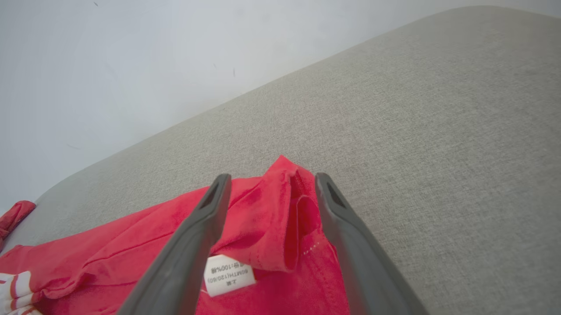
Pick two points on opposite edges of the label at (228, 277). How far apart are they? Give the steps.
Real size ~ 2.0 cm
Endpoints: (223, 255), (232, 290)
Apparent size = sqrt((232 - 223)**2 + (290 - 255)**2) = 36 px
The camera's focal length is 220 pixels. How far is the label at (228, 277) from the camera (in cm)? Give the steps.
Depth = focal length * real size / apparent size = 220 * 2.0 / 36 = 12.2 cm
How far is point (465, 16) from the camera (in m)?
0.258
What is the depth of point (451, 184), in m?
0.127
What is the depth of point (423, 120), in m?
0.164
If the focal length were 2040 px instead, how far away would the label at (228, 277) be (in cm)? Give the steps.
Depth = focal length * real size / apparent size = 2040 * 2.0 / 36 = 113.3 cm
